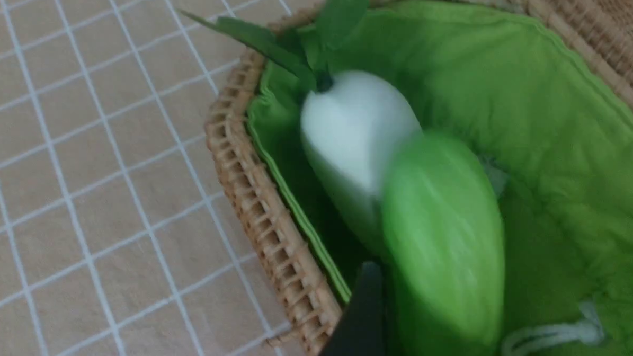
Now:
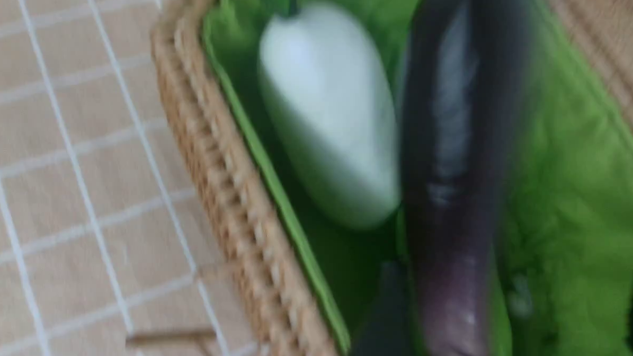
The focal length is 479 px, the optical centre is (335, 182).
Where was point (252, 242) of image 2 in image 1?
[309, 308]
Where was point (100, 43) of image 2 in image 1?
[165, 128]
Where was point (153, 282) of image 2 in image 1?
[232, 343]
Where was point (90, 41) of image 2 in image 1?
[157, 128]
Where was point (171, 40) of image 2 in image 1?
[222, 131]
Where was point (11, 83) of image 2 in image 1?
[94, 176]
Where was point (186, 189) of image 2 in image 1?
[251, 252]
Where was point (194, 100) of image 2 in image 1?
[246, 183]
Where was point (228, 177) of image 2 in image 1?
[281, 249]
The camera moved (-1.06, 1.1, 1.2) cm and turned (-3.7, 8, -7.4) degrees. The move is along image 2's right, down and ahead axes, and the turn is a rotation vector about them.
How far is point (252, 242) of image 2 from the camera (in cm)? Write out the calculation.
Same point in image 1: (309, 308)
Lens distortion: small
Without the rotation = (309, 308) rotated by (3.7, -8, 7.4) degrees = (228, 269)
Shift in y = 269 - 242 = 27 px
Pixels from centre = 269 - 182 = 87 px
Depth = (focal length · move down - pixels from centre · move ahead) / shift = (479 · 1.1 - 87 · 1.2) / 27 = (526.9 - 104.4) / 27 = 422.5 / 27 = 15.6 cm
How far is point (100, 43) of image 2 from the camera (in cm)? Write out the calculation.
Same point in image 1: (165, 128)
Lens distortion: small
Without the rotation = (165, 128) rotated by (3.7, -8, 7.4) degrees = (94, 64)
Shift in y = 64 - 43 = 21 px
Pixels from centre = 64 - 182 = -118 px
Depth = (focal length · move down - pixels from centre · move ahead) / shift = (479 · 1.1 - (-118) · 1.2) / 21 = (526.9 - (-141.6)) / 21 = 668.5 / 21 = 31.8 cm
